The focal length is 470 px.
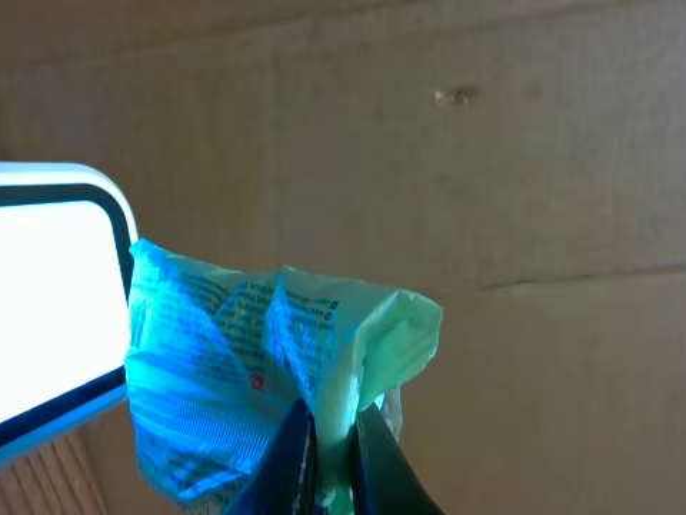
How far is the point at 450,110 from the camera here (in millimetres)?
227

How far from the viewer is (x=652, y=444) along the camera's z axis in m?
0.259

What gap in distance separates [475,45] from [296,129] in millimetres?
94

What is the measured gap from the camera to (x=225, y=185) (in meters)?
0.241

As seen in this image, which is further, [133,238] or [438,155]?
[438,155]

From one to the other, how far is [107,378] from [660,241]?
260 millimetres

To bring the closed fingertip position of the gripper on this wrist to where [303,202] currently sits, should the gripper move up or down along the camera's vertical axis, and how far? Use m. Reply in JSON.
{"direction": "up", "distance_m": 0.063}

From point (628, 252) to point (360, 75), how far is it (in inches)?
6.36

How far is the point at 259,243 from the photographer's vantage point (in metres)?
0.247

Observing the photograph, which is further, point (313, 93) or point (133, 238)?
point (313, 93)

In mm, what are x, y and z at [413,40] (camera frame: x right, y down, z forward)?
(34, -103, 221)

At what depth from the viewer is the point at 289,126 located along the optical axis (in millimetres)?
233

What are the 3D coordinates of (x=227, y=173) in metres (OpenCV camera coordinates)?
(-0.060, -0.043, 0.239)

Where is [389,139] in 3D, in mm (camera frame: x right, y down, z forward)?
(23, -59, 232)

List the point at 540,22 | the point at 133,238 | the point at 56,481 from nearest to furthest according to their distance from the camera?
the point at 133,238 < the point at 540,22 < the point at 56,481

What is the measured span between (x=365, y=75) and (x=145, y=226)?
0.140 m

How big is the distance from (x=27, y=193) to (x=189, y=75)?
11.3 centimetres

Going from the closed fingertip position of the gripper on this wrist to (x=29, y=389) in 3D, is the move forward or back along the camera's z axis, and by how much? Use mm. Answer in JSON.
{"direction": "forward", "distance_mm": 45}

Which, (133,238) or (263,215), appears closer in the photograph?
(133,238)

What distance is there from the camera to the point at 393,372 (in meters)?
0.104

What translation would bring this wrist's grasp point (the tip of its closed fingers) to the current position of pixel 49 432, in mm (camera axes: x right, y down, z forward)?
(-97, 25, 58)

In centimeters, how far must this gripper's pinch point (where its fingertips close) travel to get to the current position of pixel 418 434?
19.2

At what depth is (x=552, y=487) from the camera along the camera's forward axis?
0.888 feet

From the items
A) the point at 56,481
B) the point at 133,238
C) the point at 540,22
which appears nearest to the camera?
the point at 133,238

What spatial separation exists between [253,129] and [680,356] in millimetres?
253

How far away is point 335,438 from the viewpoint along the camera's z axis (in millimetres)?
83

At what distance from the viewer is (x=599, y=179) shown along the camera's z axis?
230 mm
